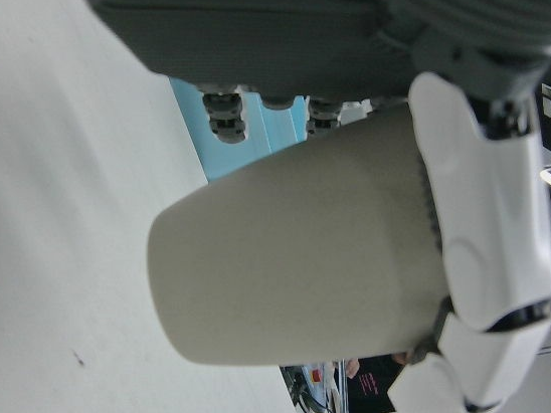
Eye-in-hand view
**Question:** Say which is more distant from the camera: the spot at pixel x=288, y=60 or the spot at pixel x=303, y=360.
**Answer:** The spot at pixel x=303, y=360

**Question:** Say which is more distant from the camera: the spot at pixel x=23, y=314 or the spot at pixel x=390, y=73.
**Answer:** The spot at pixel x=23, y=314

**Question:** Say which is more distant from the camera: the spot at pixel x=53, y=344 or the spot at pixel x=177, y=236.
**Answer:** The spot at pixel x=53, y=344

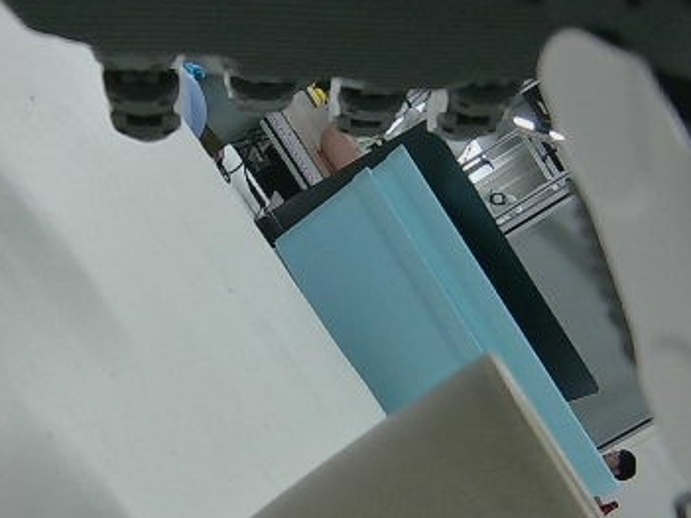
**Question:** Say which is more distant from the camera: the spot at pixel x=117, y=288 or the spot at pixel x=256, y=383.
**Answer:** The spot at pixel x=256, y=383

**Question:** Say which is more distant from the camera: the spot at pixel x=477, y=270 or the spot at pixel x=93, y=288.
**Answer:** The spot at pixel x=477, y=270

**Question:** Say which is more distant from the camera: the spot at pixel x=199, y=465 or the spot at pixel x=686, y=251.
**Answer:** The spot at pixel x=199, y=465

